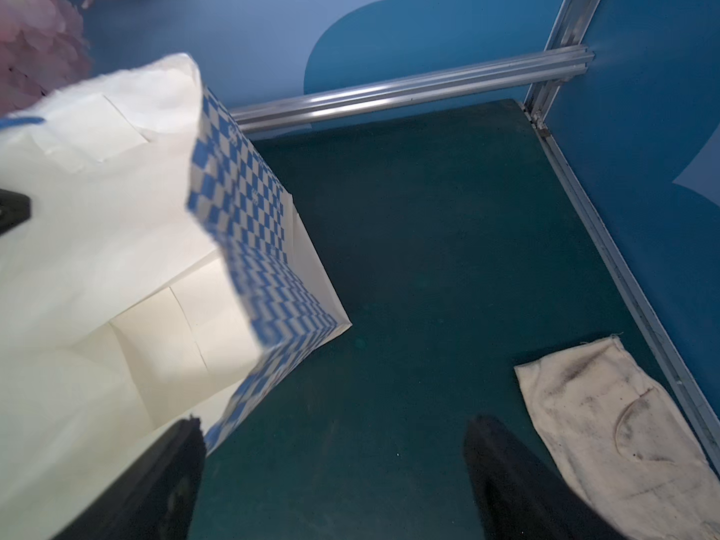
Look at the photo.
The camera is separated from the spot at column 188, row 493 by 9 cm.
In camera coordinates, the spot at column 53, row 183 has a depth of 20 cm.
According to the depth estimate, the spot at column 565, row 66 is 53 cm from the camera.
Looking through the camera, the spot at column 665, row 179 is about 45 cm away.
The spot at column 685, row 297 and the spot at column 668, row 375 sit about 9 cm from each other.
